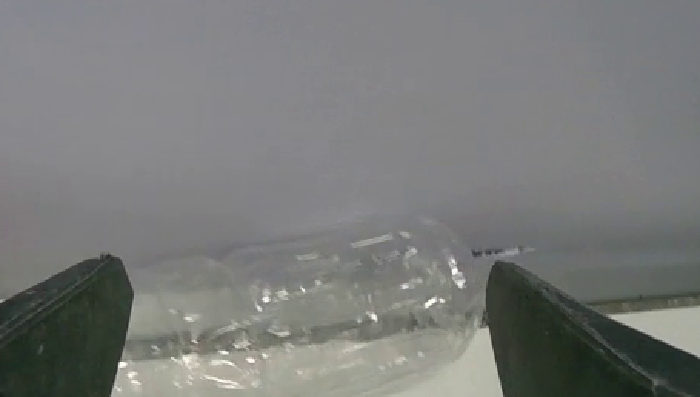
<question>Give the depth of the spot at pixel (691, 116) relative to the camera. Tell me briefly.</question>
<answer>The depth of the spot at pixel (691, 116) is 29.5 cm.</answer>
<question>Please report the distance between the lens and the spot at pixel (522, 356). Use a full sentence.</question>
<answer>The range from the camera to the spot at pixel (522, 356) is 12.3 cm.</answer>
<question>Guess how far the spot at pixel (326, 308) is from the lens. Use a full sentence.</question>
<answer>The picture puts the spot at pixel (326, 308) at a depth of 30.1 cm.</answer>
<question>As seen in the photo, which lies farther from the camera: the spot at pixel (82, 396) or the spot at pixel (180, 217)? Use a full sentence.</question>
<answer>Measured from the camera, the farther of the spot at pixel (82, 396) and the spot at pixel (180, 217) is the spot at pixel (180, 217).</answer>
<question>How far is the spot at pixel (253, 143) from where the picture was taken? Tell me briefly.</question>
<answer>The depth of the spot at pixel (253, 143) is 22.8 cm.</answer>
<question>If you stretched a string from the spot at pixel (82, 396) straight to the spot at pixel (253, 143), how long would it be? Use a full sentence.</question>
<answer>The straight-line distance between the spot at pixel (82, 396) and the spot at pixel (253, 143) is 12.2 cm.</answer>
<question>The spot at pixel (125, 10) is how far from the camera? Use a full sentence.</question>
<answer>The z-distance from the camera to the spot at pixel (125, 10) is 17.0 cm.</answer>
